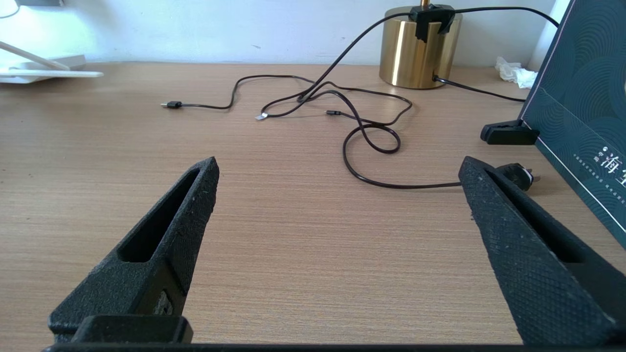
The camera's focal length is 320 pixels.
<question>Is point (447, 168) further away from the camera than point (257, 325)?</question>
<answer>yep</answer>
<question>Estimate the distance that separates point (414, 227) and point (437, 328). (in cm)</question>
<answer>about 9.4 cm</answer>
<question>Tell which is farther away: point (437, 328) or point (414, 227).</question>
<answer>point (414, 227)</answer>
